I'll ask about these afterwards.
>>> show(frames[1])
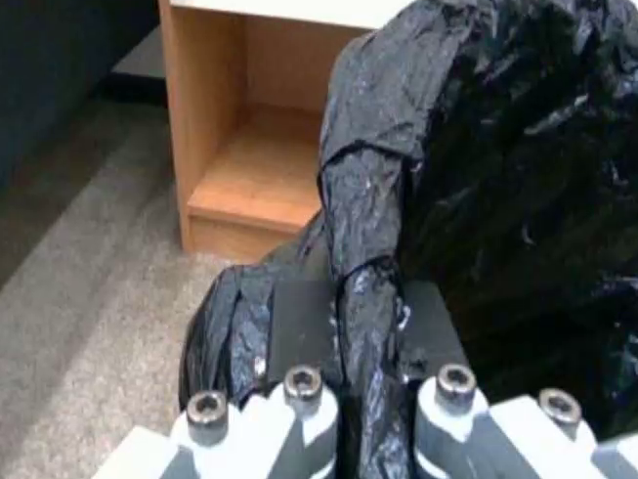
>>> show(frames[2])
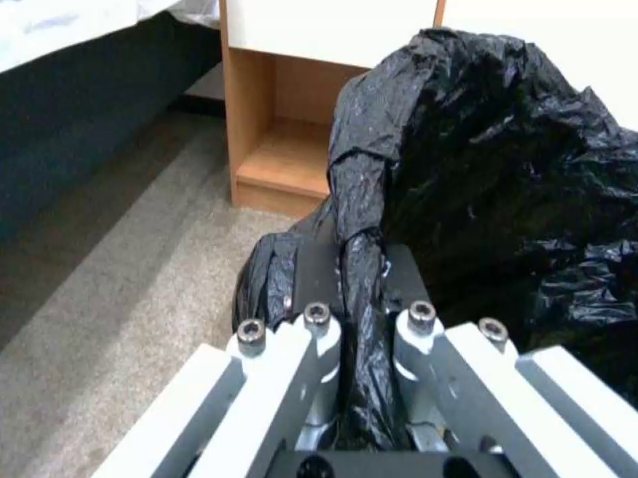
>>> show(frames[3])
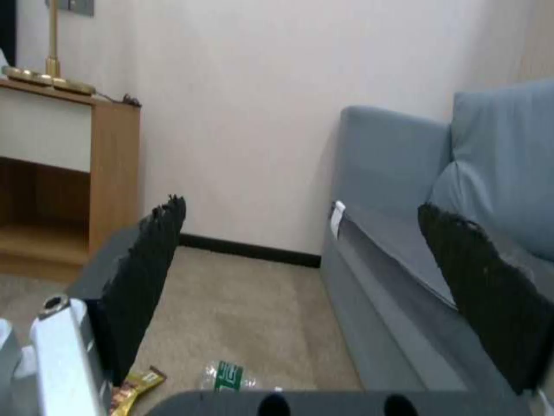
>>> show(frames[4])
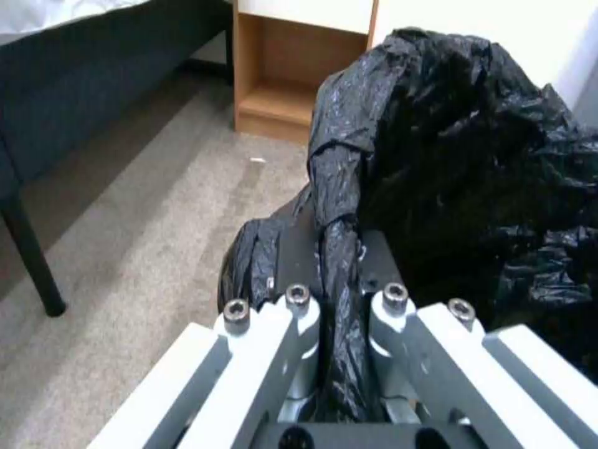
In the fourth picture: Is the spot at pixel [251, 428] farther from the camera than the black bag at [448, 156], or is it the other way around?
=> the black bag at [448, 156]
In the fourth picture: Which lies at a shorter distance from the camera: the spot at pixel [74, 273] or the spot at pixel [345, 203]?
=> the spot at pixel [345, 203]
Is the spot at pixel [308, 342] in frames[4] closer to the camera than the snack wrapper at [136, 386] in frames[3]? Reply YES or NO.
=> YES
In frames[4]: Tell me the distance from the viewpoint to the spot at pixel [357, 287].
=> 9.5 cm
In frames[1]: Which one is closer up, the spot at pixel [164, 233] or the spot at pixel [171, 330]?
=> the spot at pixel [171, 330]
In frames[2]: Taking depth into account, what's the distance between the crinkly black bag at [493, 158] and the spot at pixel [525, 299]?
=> 7.2 cm
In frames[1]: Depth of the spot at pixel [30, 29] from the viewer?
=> 50.9 cm
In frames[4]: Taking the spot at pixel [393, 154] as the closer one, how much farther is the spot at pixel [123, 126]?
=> 82.5 cm
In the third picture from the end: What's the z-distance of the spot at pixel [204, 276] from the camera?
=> 63.2 cm
